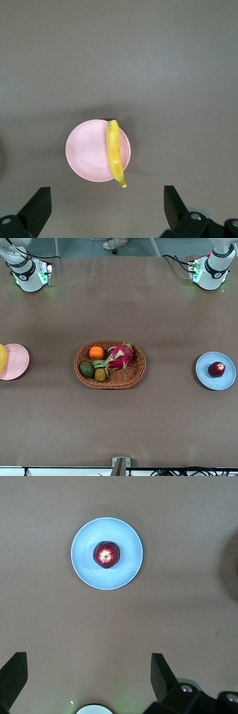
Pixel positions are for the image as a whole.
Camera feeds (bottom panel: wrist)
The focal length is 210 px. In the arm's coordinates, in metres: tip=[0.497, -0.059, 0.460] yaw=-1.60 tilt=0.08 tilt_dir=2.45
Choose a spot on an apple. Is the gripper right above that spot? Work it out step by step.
Apple: at (106, 555)
Where the gripper would land: (106, 584)
Error right in the picture ≈ 0.004 m
Error up in the picture ≈ 0.084 m
Picture right, in the arm's axes = (cos(yaw), sin(yaw)) = (cos(-1.60), sin(-1.60)) = (-0.029, -1.000)
Picture up, in the arm's axes = (-sin(yaw), cos(yaw)) = (1.000, -0.029)
Move = error right * picture right + error up * picture up = 0.004 * (-0.029, -1.000) + 0.084 * (1.000, -0.029) = (0.084, -0.006) m
Goal = tip + move = (0.497, -0.059) + (0.084, -0.006) = (0.581, -0.065) m
Distance to move = sqrt(0.084^2 + (-0.006)^2) = 0.084 m
Lined up (within 0.02 m)? 0.084 >= 0.02, so no
